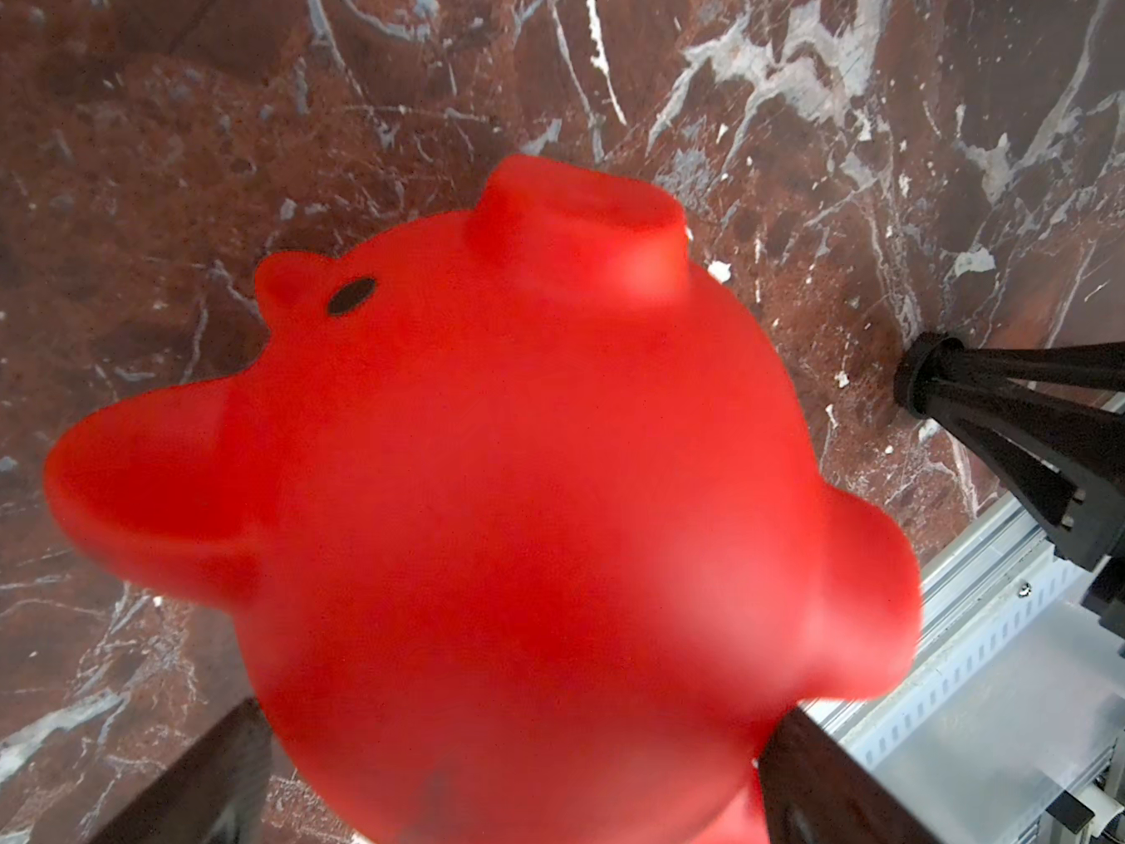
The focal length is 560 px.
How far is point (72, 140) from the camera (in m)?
0.106
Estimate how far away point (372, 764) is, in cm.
7.2
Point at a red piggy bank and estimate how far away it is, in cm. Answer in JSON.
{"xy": [493, 524], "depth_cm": 6.7}
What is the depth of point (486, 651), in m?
0.068
